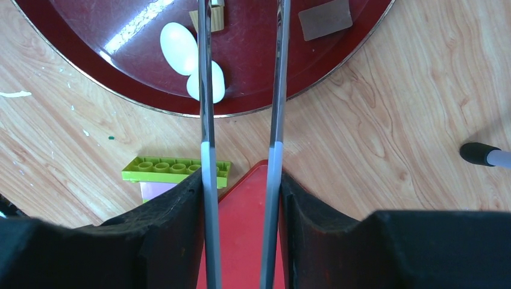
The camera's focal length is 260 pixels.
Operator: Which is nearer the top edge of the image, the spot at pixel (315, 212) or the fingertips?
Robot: the fingertips
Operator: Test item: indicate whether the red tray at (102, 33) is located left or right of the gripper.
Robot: left
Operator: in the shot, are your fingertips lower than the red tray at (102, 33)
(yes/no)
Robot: yes
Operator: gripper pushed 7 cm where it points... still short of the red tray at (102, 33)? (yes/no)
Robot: yes
